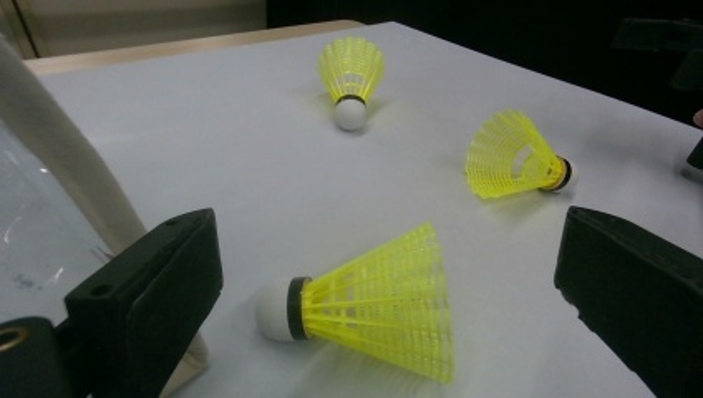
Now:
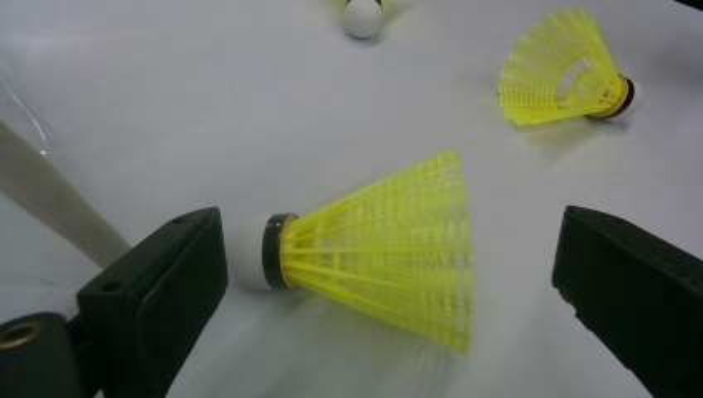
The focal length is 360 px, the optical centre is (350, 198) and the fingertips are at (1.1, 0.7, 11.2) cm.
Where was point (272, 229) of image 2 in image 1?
[294, 289]
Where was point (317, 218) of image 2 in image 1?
[329, 278]
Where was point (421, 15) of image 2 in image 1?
[397, 110]
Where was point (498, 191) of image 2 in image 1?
[471, 253]
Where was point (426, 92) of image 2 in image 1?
[406, 173]
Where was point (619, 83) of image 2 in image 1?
[558, 163]
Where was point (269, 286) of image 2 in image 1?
[292, 337]
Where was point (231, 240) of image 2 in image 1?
[261, 298]
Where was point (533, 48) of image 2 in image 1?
[489, 138]
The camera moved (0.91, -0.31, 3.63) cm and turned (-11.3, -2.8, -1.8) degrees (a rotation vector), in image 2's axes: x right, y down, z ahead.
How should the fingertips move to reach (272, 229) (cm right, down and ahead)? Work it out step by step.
Match in image 1: (294, 289)
Lens distortion: small
Corrected for the turn = (294, 289) rotated by (11.3, 2.8, 1.8) degrees = (312, 214)
Disparity in x = 312 - 272 = 40 px
Pixels from centre = 312 - 350 = -38 px
Depth = (focal length · move right - pixels from centre · move ahead) / disparity = (360 · 0.91 - (-38) · 3.63) / 40 = (327.6 - (-137.94)) / 40 = 465.54 / 40 = 11.6 cm
Right of the camera = (x - centre x) · depth / focal length = (272 - 350) · 11.6 / 360 = -2.5 cm
Down from the camera = (y - centre y) · depth / focal length = (229 - 198) · 11.6 / 360 = 1.0 cm
Offset = (right, down, depth) - fingertips = (-2.5, 1.0, 11.6) - (1.1, 0.7, 11.2) = (-3.6, 0.3, 0.4) cm
Between the fingers? maybe
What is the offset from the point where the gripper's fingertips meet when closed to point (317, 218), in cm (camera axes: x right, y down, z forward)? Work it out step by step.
Match in image 1: (329, 278)
Lens distortion: small
Corrected for the turn = (329, 278) rotated by (11.3, 2.8, 1.8) degrees = (346, 205)
Disparity in x = 346 - 317 = 29 px
Pixels from centre = 346 - 350 = -4 px
Depth = (focal length · move right - pixels from centre · move ahead) / disparity = (360 · 0.91 - (-4) · 3.63) / 29 = (327.6 - (-14.52)) / 29 = 342.12 / 29 = 11.8 cm
Right of the camera = (x - centre x) · depth / focal length = (317 - 350) · 11.8 / 360 = -1.1 cm
Down from the camera = (y - centre y) · depth / focal length = (218 - 198) · 11.8 / 360 = 0.7 cm
Offset = (right, down, depth) - fingertips = (-1.1, 0.7, 11.8) - (1.1, 0.7, 11.2) = (-2.2, 0.0, 0.6) cm
Between the fingers? maybe
